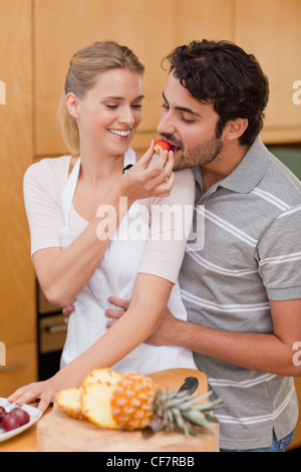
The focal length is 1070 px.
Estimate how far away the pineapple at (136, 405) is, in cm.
154.7
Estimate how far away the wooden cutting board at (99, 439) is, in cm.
155.6
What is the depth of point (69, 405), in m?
1.617
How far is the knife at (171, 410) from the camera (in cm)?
155.6
